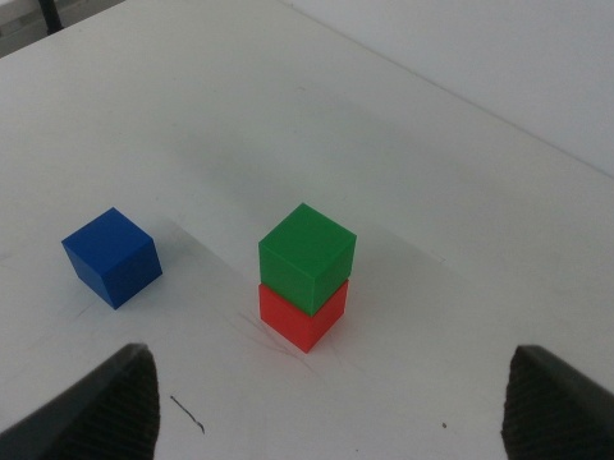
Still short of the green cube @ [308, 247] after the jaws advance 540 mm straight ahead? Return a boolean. False
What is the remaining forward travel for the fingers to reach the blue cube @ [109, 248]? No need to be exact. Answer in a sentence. The along-axis distance from the fingertips to the blue cube @ [109, 248] works out to 322 mm.
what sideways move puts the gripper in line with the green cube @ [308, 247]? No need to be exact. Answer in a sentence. To be in line with the green cube @ [308, 247], the fingertips should slide 5 mm left.
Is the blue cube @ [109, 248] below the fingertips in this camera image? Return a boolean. False.
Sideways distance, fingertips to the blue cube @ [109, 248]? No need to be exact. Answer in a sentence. The off-center distance of the blue cube @ [109, 248] from the gripper centerline is 162 mm left.
